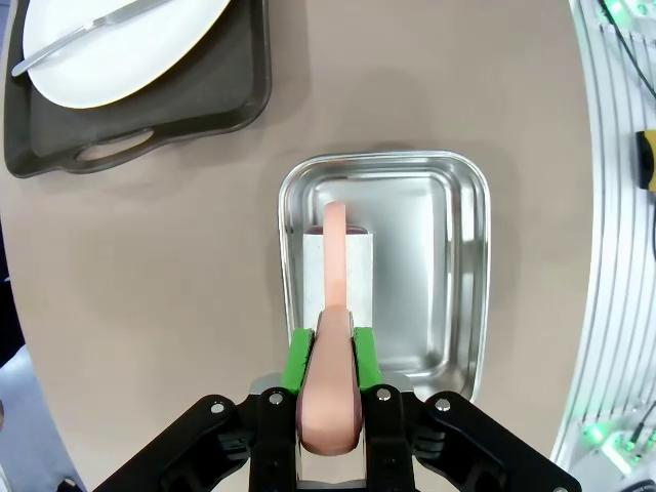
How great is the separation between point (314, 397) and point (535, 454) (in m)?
0.07

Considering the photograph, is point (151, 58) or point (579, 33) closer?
point (151, 58)

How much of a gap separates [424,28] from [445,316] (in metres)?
0.22

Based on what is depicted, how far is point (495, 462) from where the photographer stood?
7.7 centimetres

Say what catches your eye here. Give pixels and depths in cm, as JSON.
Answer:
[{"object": "shiny rectangular steel pan", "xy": [435, 256], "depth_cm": 27.2}]

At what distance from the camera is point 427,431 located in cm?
9.6

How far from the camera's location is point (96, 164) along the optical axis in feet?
0.80

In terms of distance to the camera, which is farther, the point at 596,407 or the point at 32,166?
the point at 596,407

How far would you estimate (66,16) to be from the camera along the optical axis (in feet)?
0.79

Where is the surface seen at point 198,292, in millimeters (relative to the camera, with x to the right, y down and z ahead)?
(-107, 34, 295)

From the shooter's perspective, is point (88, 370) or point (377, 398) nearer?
point (377, 398)

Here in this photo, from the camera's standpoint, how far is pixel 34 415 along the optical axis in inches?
58.69

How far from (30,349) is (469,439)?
0.47 m

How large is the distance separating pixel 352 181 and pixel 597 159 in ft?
1.17

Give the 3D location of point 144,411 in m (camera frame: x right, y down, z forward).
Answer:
(-0.189, 0.164, 0.327)

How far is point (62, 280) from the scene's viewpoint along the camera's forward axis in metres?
0.31

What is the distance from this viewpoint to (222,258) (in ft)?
0.94

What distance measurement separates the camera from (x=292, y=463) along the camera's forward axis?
3.14 inches
